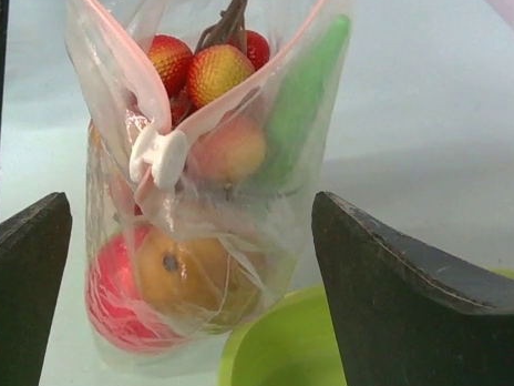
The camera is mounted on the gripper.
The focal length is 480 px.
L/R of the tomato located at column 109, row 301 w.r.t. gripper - left
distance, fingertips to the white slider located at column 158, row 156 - 3.6 cm
